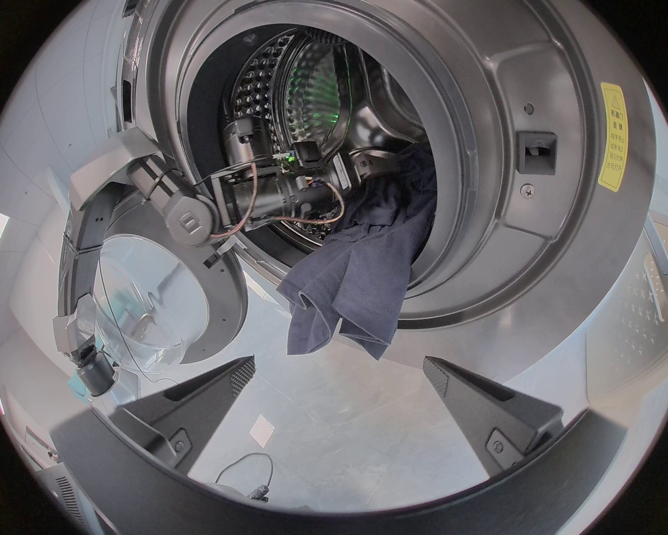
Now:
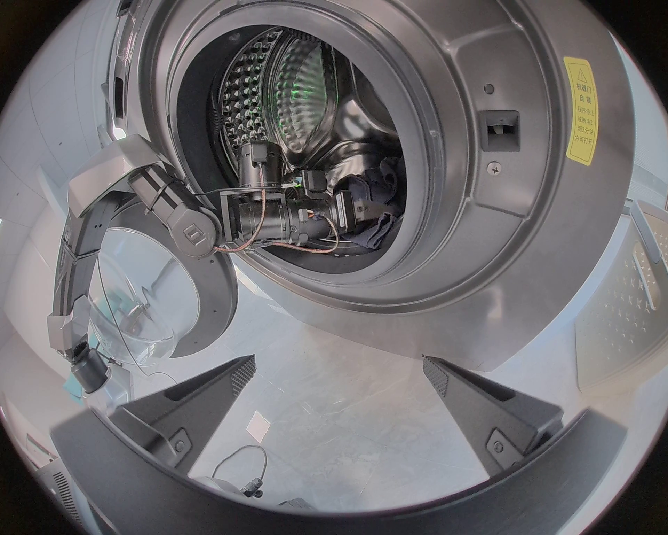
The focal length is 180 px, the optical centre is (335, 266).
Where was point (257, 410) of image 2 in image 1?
[261, 414]
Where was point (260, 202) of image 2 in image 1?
moved
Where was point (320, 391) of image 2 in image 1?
[329, 401]
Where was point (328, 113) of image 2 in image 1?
[341, 119]
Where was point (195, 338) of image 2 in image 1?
[203, 345]
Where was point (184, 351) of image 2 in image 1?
[192, 358]
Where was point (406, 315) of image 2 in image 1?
[422, 329]
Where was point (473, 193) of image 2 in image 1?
[504, 214]
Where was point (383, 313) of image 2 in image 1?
[398, 326]
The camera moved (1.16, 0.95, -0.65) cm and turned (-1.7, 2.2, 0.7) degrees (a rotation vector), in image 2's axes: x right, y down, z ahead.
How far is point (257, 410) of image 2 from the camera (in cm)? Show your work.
Same point in image 1: (261, 414)
Lens distortion: too large to triangulate
Estimated depth ≈ 46.2 cm
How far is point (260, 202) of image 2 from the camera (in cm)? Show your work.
Same point in image 1: it moved, so can't triangulate
Estimated depth ≈ 19.0 cm
